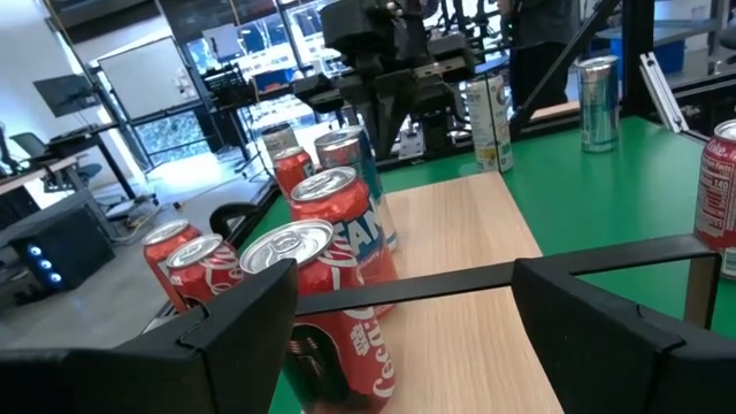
Down or up: in the picture, where is the soda can at 330,197 compared with the red Coca-Cola can at 338,367?
Up
Considering only the image, should the red Coca-Cola can at 338,367 be slid left or right to align with the gripper?
Right
If the gripper moves to the left, does it get farther from the soda can at 330,197?
No
